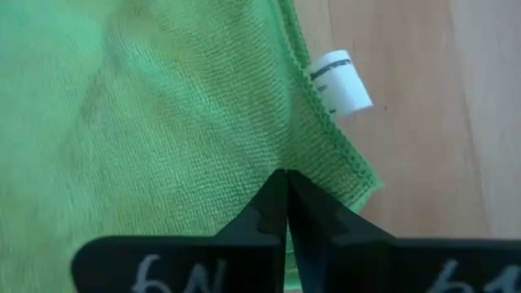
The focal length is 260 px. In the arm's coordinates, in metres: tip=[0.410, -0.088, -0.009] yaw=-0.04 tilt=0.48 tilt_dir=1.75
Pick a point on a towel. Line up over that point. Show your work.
Towel: pixel (161, 106)
Going straight down, the gripper lands at: (285, 192)
Error right in the picture ≈ -0.054 m
Error up in the picture ≈ 0.037 m
Picture right, in the arm's axes = (cos(yaw), sin(yaw)) = (cos(-0.04), sin(-0.04)) = (0.999, -0.040)
Picture up, in the arm's axes = (-sin(yaw), cos(yaw)) = (0.040, 0.999)
Move = error right × picture right + error up × picture up = -0.054 × (0.999, -0.040) + 0.037 × (0.040, 0.999) = (-0.052, 0.039) m
Target = tip + move = (0.410, -0.088) + (-0.052, 0.039) = (0.358, -0.049) m
Distance to move = √((-0.052)² + 0.039²) = 0.065 m
Already lined up (within 0.02 m)? 0.065 ≥ 0.02, so no
